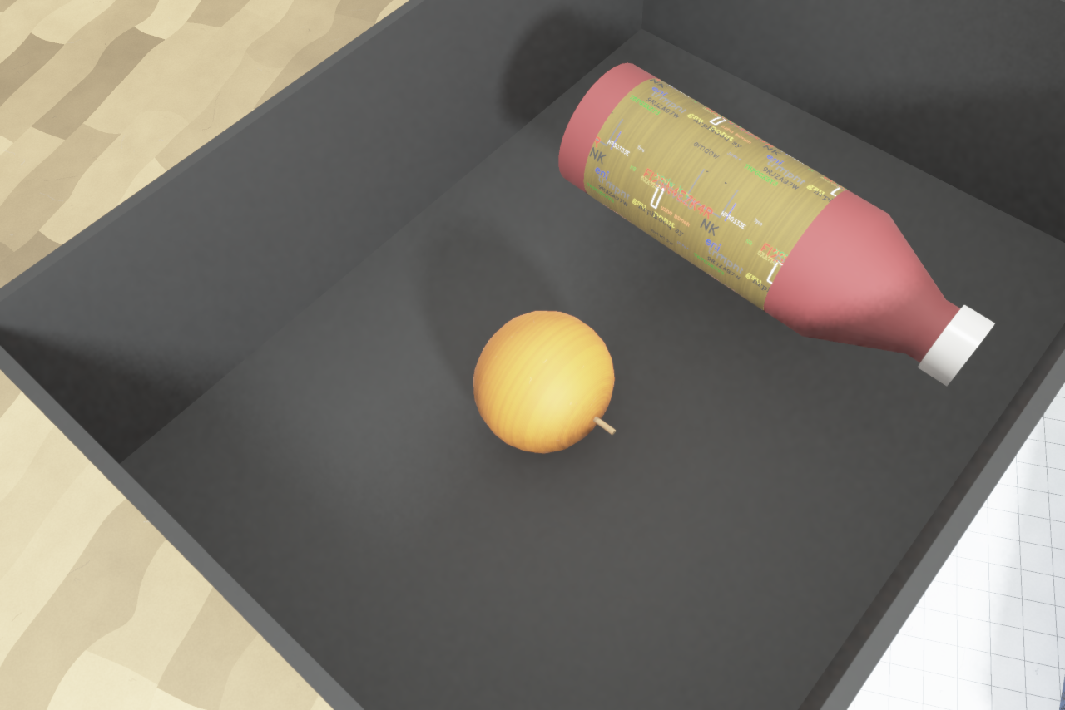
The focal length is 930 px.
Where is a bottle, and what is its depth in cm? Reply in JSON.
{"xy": [761, 222], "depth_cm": 36.7}
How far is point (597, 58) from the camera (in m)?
0.55
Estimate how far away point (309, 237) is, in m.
0.44
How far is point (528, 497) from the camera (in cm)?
40.4
